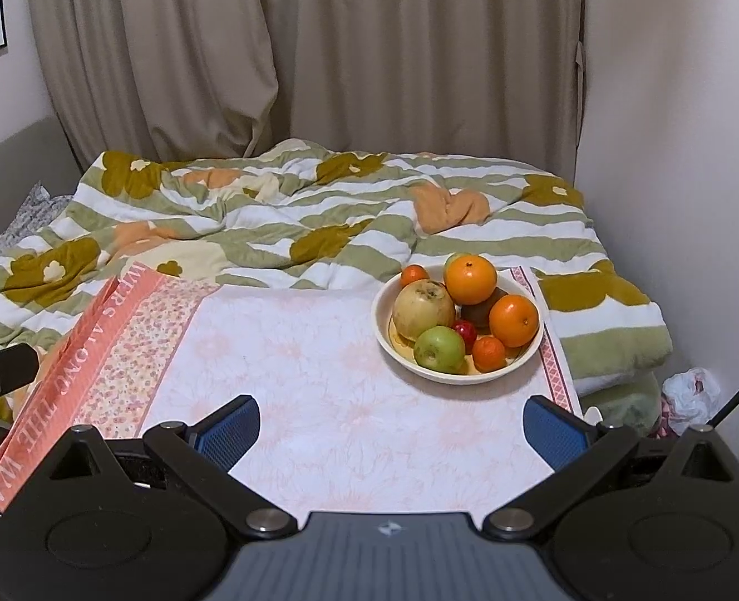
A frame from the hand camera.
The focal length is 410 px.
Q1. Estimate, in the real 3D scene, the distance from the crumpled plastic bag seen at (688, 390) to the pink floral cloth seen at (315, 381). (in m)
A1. Around 0.763 meters.

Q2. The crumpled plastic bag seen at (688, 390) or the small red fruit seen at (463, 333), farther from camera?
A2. It's the crumpled plastic bag.

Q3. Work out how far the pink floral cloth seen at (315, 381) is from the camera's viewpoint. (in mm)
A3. The pink floral cloth seen at (315, 381) sits about 448 millimeters away.

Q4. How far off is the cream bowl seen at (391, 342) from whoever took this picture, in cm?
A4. It's 47.2 centimeters away.

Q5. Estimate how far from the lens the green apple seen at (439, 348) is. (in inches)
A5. 16.2 inches, roughly.

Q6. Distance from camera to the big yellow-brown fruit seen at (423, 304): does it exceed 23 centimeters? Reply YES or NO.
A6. YES

